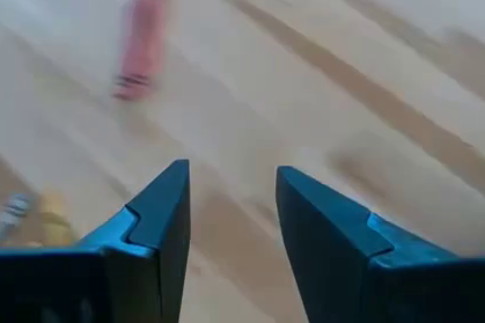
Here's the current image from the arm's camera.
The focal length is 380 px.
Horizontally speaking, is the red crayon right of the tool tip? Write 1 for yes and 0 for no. 0
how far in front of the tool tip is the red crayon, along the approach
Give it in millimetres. Approximately 155 mm.
